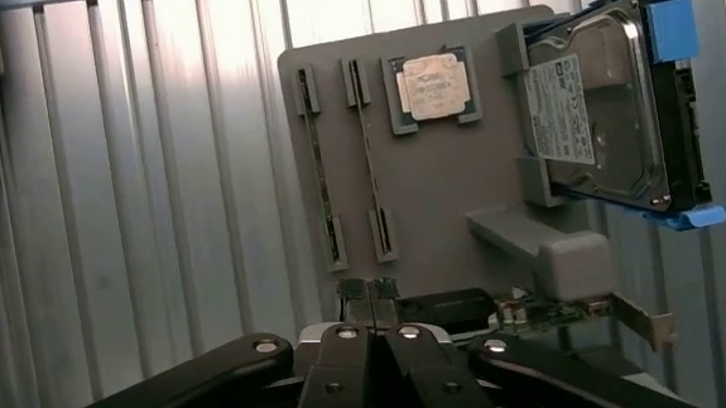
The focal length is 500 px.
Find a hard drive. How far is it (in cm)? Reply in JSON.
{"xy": [611, 105], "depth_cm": 24.6}
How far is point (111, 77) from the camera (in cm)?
36.5
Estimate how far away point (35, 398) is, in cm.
37.0
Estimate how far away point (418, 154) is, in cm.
36.3
